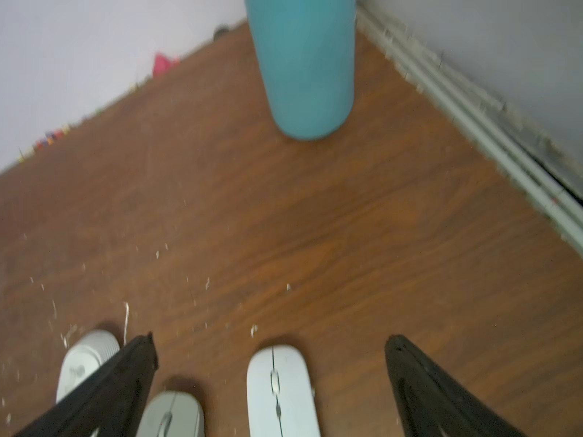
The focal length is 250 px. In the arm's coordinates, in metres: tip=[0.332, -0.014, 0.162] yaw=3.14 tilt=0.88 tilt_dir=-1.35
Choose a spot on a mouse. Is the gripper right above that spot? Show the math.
Mouse: at (282, 413)
Going straight down, the gripper lands at: (306, 336)
Error right in the picture ~ -0.021 m
Error up in the picture ~ -0.055 m
Picture right, in the arm's axes = (cos(yaw), sin(yaw)) = (cos(3.14), sin(3.14)) = (-1.000, 0.002)
Picture up, in the arm's axes = (-sin(yaw), cos(yaw)) = (-0.002, -1.000)
Move = error right * picture right + error up * picture up = -0.021 * (-1.000, 0.002) + (-0.055) * (-0.002, -1.000) = (0.021, 0.055) m
Target = tip + move = (0.332, -0.014) + (0.021, 0.055) = (0.353, 0.041) m
Distance to move = sqrt(0.021**2 + 0.055**2) = 0.059 m
Lined up (within 0.02 m)? 0.059 >= 0.02, so no
